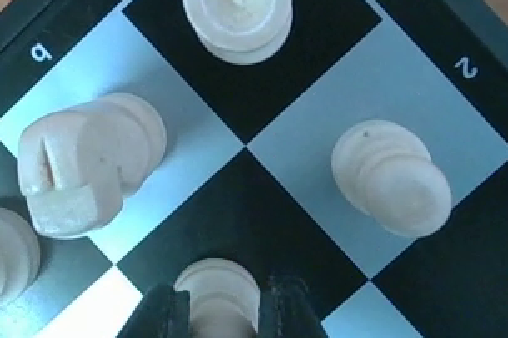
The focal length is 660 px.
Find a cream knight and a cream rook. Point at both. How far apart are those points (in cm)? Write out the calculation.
Cream knight: at (85, 165), depth ≈ 7.8 cm
Cream rook: at (240, 0), depth ≈ 8.1 cm
Difference across the image ≈ 2.7 cm
Depth difference = 8.1 - 7.8 = 0.3 cm
Total distance = √(difference across the image² + depth difference²) = √(2.7² + 0.3²) = 2.7 cm
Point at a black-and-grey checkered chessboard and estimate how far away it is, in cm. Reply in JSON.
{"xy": [483, 30], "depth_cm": 10.8}
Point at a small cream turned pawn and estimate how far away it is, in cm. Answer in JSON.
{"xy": [217, 285], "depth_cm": 10.1}
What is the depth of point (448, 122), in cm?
10.9
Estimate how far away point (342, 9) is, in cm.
10.9
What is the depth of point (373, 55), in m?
0.110
